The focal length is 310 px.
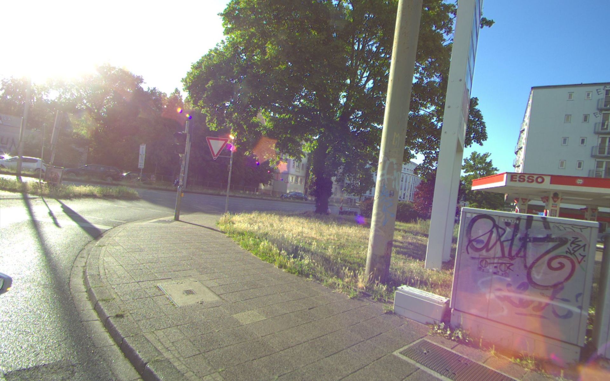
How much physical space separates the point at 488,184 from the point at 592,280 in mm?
25855

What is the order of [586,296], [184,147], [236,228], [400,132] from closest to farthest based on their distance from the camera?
[586,296]
[400,132]
[236,228]
[184,147]

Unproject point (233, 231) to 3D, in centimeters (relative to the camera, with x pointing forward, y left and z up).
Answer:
(862, 200, -87)

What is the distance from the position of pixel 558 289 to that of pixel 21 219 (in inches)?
416

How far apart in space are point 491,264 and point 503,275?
16 centimetres

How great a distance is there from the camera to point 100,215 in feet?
34.0

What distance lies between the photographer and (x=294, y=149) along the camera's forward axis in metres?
15.1

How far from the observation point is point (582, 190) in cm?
1995

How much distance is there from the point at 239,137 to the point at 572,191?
2170 centimetres

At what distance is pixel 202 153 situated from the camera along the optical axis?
46642 millimetres

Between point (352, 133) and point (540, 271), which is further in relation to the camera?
point (352, 133)

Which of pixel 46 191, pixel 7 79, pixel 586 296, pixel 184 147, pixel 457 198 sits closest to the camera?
pixel 586 296

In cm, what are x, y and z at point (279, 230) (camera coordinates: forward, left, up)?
(902, 77, -85)

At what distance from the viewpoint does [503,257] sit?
3311 millimetres

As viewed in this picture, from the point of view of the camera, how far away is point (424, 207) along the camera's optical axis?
18.1 metres

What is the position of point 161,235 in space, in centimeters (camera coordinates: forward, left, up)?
(746, 344, -84)

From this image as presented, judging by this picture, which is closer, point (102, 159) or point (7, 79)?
point (102, 159)

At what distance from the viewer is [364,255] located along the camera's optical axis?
670cm

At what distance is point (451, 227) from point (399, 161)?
3.66 metres

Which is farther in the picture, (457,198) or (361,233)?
(361,233)

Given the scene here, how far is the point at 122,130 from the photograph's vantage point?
4975 centimetres

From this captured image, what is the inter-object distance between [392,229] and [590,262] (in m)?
2.34

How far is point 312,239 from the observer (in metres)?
8.20
